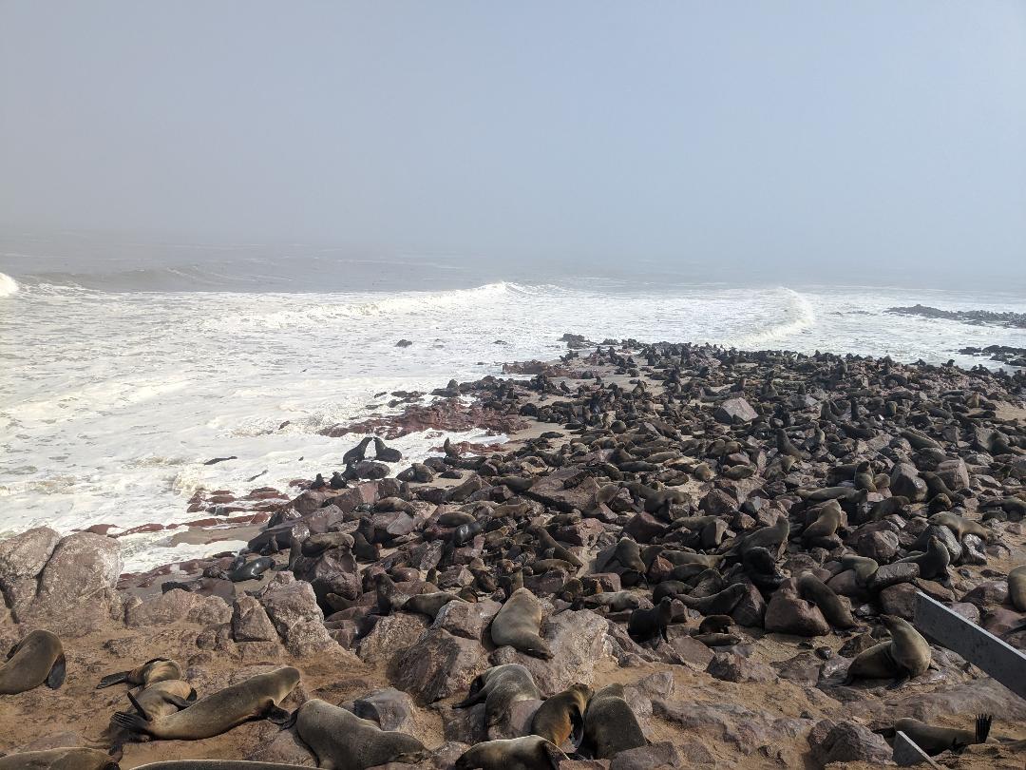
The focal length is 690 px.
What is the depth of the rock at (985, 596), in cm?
576.2
